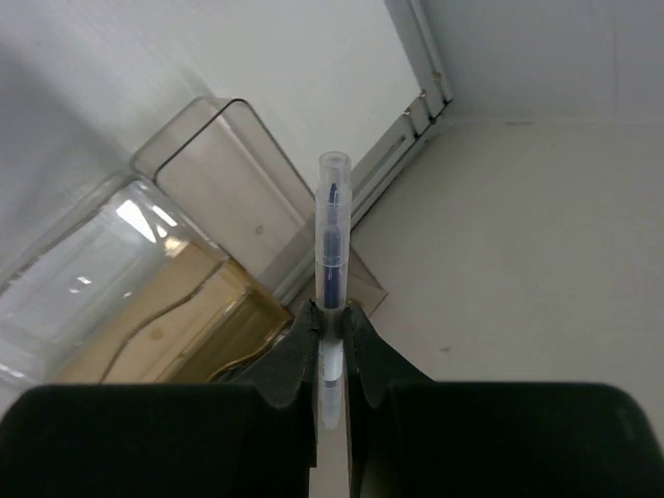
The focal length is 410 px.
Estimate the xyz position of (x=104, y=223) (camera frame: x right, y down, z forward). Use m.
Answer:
(-0.162, -0.021, 0.278)

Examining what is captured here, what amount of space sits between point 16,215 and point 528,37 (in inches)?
17.39

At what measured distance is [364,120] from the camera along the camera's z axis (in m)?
0.395

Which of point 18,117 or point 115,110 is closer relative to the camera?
point 18,117

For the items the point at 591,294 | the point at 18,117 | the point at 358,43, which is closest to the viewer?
the point at 18,117

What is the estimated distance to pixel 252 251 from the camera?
35.7 centimetres

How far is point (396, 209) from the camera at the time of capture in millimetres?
470

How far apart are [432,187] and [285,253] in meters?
0.193

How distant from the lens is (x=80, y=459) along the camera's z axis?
0.099ft

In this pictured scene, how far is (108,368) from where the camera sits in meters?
0.308

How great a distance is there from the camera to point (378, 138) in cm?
41.2

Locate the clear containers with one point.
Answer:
(156, 280)

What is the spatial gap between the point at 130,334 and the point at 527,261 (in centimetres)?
32.3

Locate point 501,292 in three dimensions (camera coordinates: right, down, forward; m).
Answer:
(0.139, 0.032, 0.348)

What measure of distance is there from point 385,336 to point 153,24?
0.987 feet

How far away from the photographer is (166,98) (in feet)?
0.919

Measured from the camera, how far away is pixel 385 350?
100mm

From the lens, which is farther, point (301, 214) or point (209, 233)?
point (301, 214)
